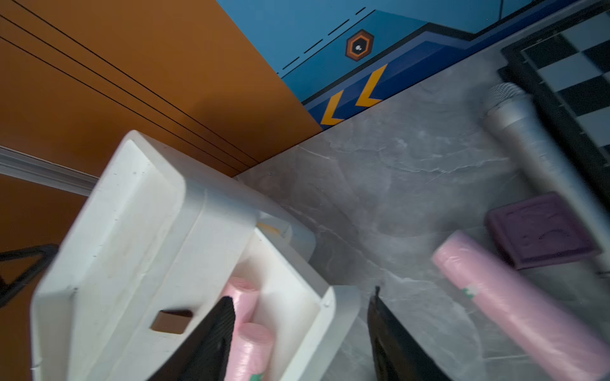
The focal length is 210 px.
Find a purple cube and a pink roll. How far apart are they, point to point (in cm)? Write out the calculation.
Purple cube: pixel (538, 233), depth ≈ 20.2 cm
Pink roll: pixel (551, 335), depth ≈ 18.2 cm
Offset across the image ≈ 7.8 cm
Depth offset = 20.2 − 18.2 = 2.0 cm
Straight-line distance = √(offset across the image² + depth offset²) = √(7.8² + 2.0²) = 8.1 cm
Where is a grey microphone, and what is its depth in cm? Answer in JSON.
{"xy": [511, 121], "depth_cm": 25.3}
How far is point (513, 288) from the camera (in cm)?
20.4
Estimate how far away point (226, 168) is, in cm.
60.4
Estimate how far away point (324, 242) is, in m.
0.385
